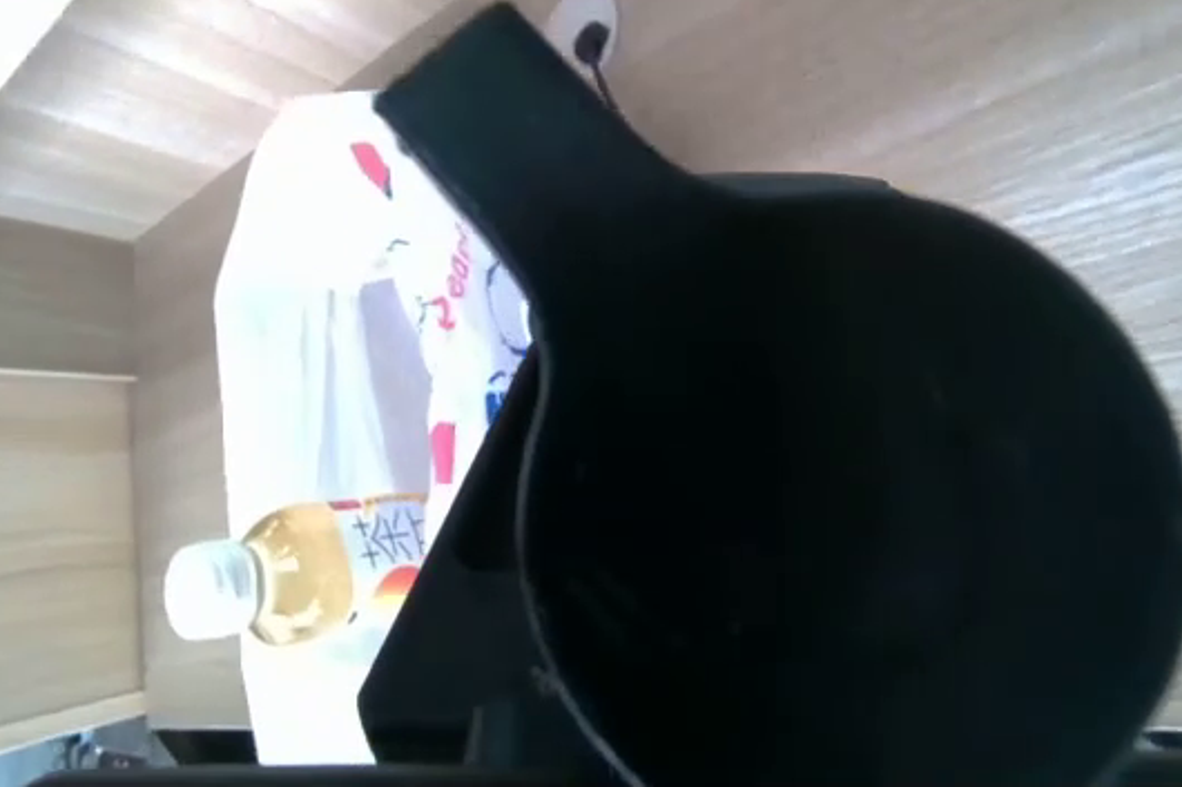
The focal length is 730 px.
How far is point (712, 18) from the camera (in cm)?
38.4
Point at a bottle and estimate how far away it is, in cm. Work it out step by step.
Location: (317, 567)
Endpoints: (290, 508), (303, 641)
Size in pixels = sqrt((303 - 290)^2 + (641 - 508)^2) = 134 px
Real size ≈ 5.8 cm
Depth = focal length * real size / size in pixels = 730 * 5.8 / 134 = 31.6 cm
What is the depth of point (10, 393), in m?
0.632
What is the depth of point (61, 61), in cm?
48.2
